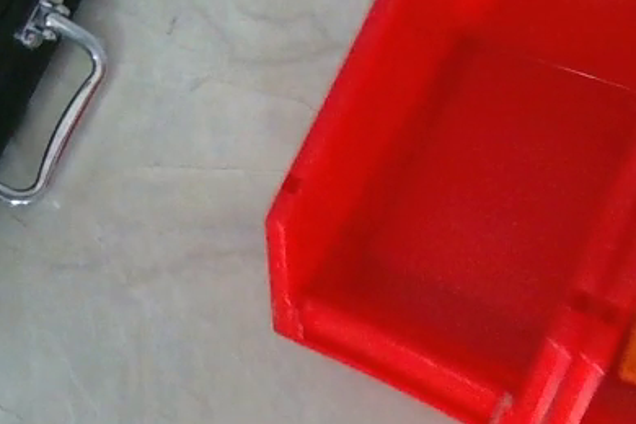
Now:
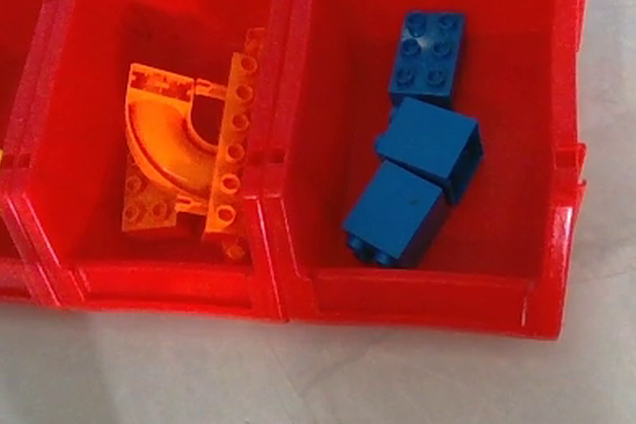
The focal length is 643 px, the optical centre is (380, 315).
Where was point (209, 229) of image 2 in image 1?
out of view
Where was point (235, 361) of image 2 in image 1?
out of view
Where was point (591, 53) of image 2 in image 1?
out of view
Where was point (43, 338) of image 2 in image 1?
out of view
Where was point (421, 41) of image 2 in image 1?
out of view
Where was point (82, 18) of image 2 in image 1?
out of view
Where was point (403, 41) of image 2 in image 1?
out of view
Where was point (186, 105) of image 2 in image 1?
out of view
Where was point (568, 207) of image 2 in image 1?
out of view
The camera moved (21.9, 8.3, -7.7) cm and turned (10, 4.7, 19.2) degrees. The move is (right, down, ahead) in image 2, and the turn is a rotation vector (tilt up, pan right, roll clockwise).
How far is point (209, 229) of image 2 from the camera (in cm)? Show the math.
Match in image 1: out of view, so can't triangulate
Depth by eye ~ 30.0 cm
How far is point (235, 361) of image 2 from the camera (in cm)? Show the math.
Match in image 1: out of view, so can't triangulate
Depth by eye ~ 32.8 cm
